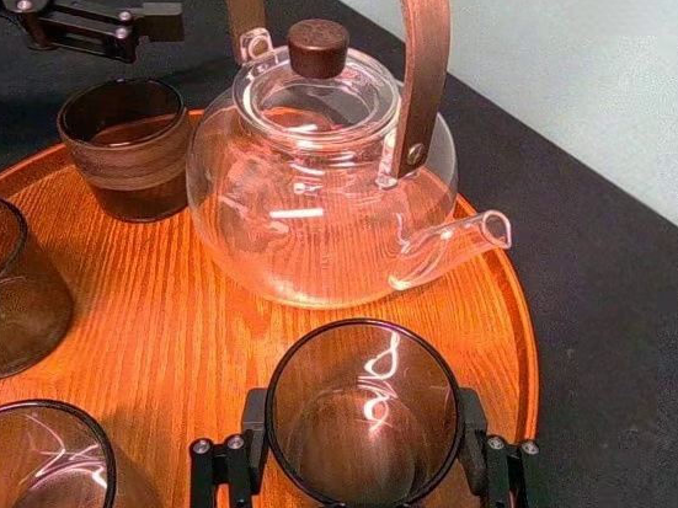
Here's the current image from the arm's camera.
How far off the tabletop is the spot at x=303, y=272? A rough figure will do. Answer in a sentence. It's 4 cm up.
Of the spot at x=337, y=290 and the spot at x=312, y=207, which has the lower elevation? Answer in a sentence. The spot at x=337, y=290 is lower.
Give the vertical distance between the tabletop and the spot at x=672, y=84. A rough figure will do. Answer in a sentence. It's 7 cm up.
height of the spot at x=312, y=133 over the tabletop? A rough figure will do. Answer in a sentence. Its height is 9 cm.
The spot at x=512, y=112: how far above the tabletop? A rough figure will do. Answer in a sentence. It's 0 cm up.
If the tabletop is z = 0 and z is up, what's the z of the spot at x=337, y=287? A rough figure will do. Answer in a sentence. It's 3 cm up.
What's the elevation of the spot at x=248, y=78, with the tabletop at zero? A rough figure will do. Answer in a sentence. It's 10 cm up.
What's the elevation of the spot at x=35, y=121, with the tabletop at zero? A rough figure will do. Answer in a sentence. It's 0 cm up.
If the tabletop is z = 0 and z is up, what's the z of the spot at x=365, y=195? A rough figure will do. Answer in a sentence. It's 8 cm up.
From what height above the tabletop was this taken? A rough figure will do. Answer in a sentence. It's 22 cm up.
